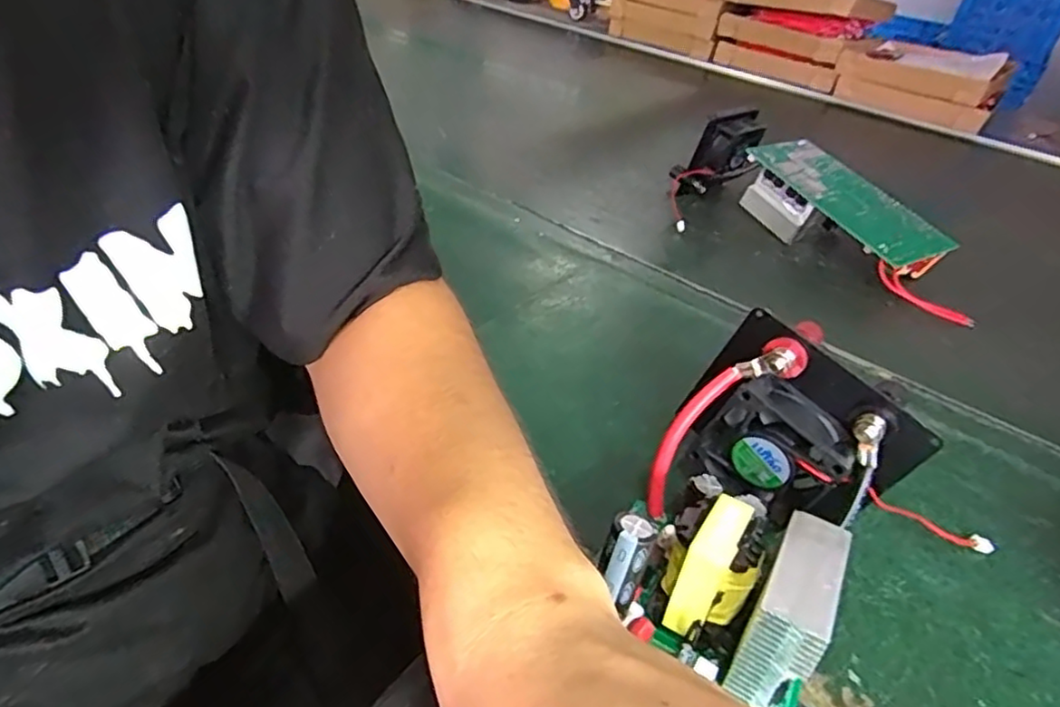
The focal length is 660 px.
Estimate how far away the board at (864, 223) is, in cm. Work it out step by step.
Edges: (763, 193), (975, 325)
Actual size ≈ 23.6 cm
Size in pixels = √((975 − 763)² + (325 − 193)²) = 250 px
Distance = focal length × actual size ÷ size in pixels = 660 × 23.6 ÷ 250 = 62.3 cm
